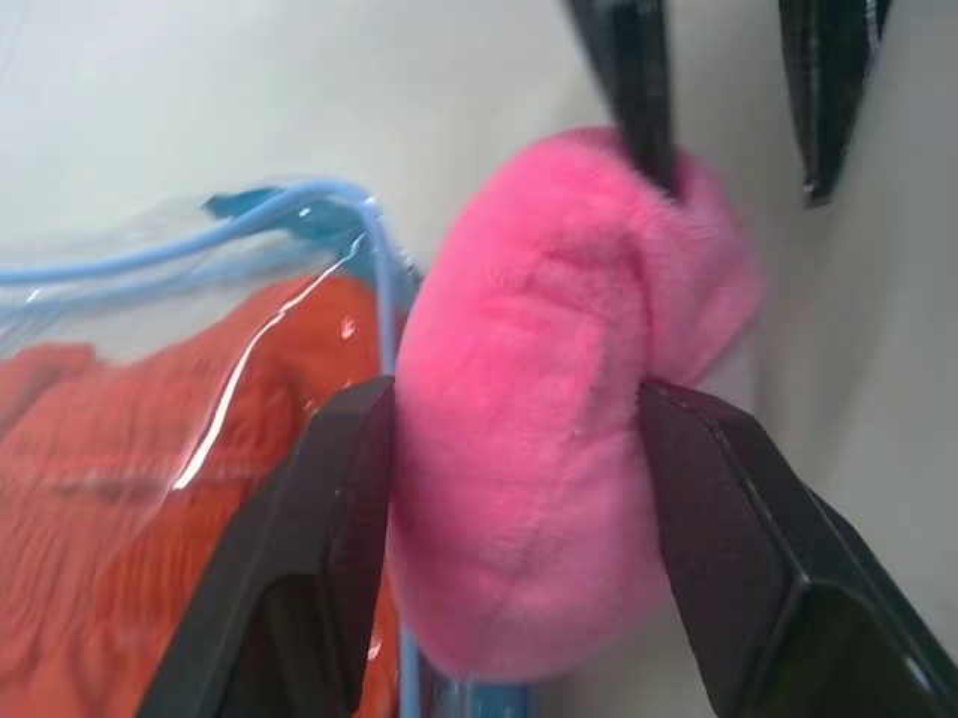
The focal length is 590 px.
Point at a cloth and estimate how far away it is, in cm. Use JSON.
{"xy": [577, 284], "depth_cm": 8.8}
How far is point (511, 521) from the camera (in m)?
0.08
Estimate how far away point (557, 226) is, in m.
0.09
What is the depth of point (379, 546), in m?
0.08
